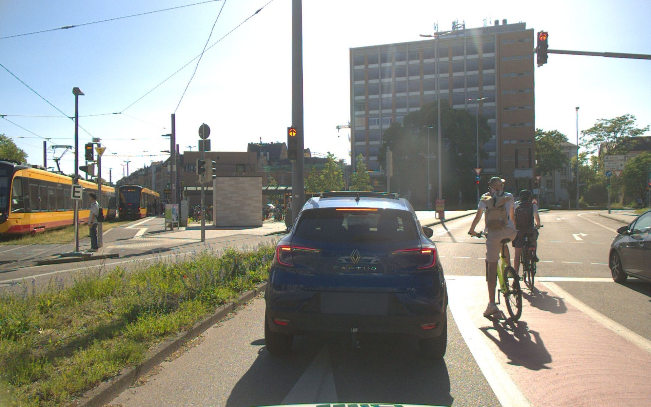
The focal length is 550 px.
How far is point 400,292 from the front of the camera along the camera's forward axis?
4829 mm

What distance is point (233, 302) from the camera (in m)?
7.64

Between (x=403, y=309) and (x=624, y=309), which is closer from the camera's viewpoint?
(x=403, y=309)

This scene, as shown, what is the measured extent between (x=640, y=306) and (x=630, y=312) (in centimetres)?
46

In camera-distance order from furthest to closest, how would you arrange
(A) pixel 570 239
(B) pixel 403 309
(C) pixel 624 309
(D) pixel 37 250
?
(A) pixel 570 239 → (D) pixel 37 250 → (C) pixel 624 309 → (B) pixel 403 309

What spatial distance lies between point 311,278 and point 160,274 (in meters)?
4.88

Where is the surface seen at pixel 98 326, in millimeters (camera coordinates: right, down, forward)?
(-2512, 1305, 5922)

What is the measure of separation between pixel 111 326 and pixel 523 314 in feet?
16.4

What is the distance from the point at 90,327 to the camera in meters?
5.98

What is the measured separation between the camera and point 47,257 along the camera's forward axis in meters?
16.3

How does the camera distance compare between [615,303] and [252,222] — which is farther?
[252,222]

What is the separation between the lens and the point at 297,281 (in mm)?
5038

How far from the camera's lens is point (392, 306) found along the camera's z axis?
4.91 m

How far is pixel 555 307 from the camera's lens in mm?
8060

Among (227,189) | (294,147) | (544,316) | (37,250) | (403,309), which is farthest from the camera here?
(227,189)

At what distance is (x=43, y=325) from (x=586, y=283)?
906 cm

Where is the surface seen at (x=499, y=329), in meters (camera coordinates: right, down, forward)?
(2.08, 1.52, 6.73)

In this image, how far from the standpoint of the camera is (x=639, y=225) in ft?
33.0

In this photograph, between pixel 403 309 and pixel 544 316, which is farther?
pixel 544 316

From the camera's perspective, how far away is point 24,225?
2512cm

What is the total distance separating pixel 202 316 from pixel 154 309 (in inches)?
25.3

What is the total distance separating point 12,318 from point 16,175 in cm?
2170

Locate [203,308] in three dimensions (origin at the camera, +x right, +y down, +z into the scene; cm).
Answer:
(-158, 129, 680)
